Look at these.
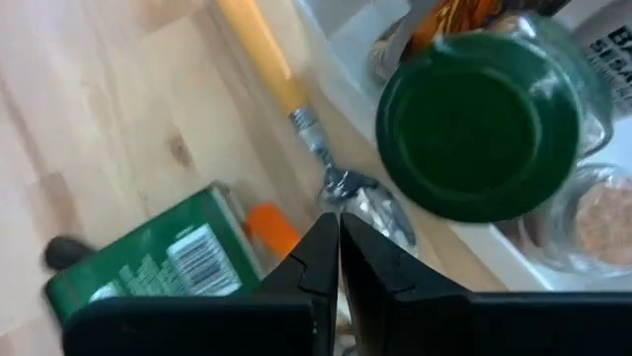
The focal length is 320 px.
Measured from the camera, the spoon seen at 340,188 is 156 millimeters away.
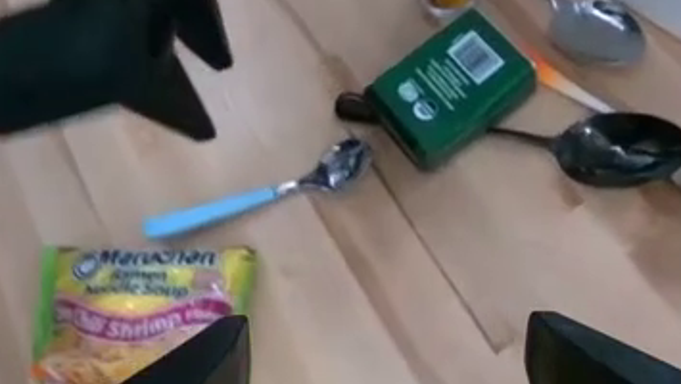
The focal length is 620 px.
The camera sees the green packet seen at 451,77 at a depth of 357 millimeters.
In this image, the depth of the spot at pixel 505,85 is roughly 347 millimeters.
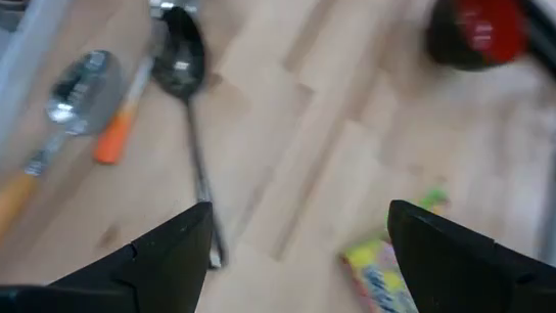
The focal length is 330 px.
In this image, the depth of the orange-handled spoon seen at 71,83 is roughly 221 millimeters.
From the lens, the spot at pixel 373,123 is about 347 millimeters away.
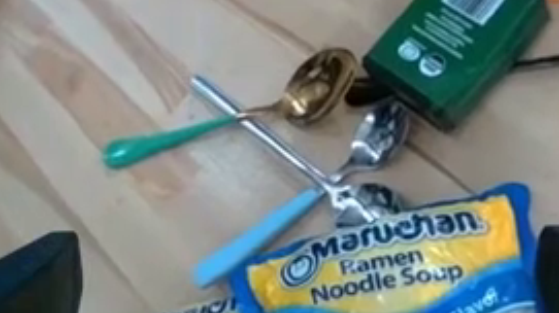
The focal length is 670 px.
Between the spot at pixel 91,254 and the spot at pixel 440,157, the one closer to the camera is the spot at pixel 440,157.
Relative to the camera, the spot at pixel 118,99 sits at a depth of 486 millimeters.
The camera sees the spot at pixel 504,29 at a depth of 334 millimeters.
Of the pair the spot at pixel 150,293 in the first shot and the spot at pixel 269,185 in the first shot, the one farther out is the spot at pixel 269,185 in the first shot.
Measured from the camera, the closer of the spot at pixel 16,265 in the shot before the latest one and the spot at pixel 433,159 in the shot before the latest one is the spot at pixel 16,265 in the shot before the latest one.
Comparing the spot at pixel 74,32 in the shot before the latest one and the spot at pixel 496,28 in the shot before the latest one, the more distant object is the spot at pixel 496,28 in the shot before the latest one.
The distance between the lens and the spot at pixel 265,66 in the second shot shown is 434 millimeters.
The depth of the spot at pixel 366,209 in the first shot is 147 millimeters.
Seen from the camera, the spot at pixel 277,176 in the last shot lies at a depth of 405 millimeters.
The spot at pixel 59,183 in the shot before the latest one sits 222 millimeters from the camera.
